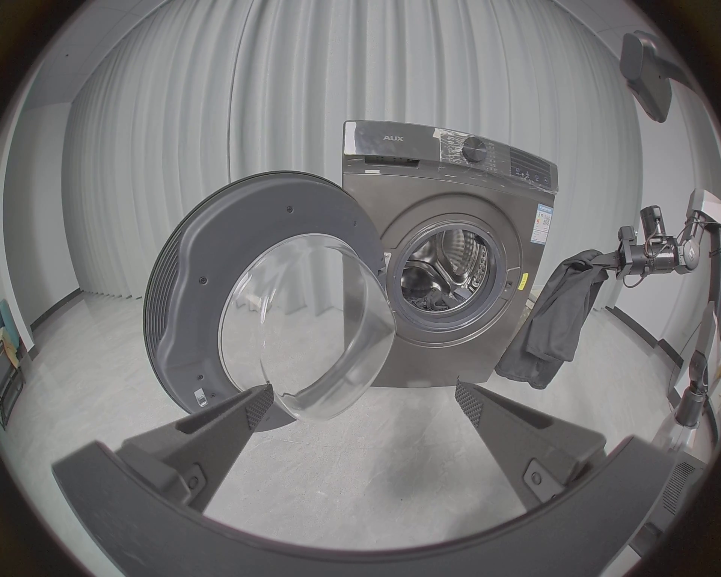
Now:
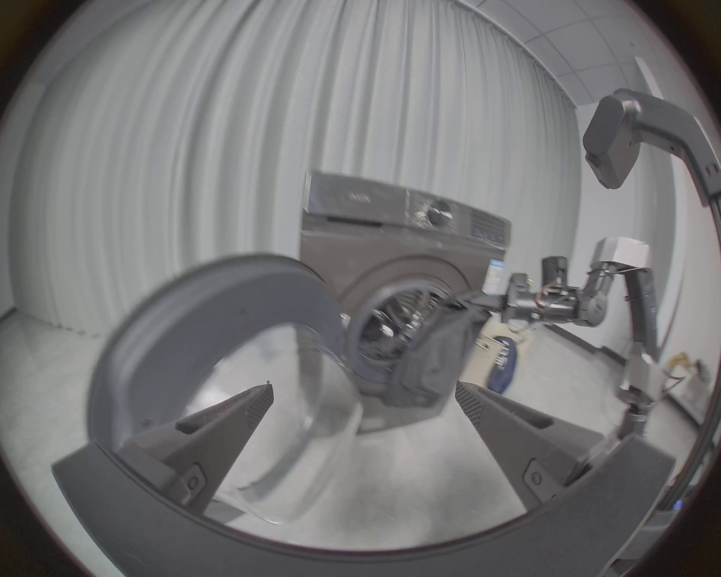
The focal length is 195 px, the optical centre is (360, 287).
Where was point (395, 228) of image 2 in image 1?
[431, 165]
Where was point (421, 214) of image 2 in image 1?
[456, 151]
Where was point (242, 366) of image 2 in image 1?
[283, 254]
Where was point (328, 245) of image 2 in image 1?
[368, 184]
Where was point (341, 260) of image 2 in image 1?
[380, 197]
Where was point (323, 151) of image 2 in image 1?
[364, 115]
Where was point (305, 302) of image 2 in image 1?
[343, 218]
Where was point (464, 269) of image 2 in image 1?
[508, 211]
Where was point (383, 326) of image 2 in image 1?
[431, 281]
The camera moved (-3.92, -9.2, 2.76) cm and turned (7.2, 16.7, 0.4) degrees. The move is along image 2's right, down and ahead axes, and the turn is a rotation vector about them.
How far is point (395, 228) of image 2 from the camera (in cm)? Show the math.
Same point in image 1: (431, 165)
Lens distortion: too large to triangulate
Depth by eye ≈ 40.5 cm
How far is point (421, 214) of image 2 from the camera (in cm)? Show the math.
Same point in image 1: (456, 151)
Lens distortion: too large to triangulate
Depth by eye ≈ 40.6 cm
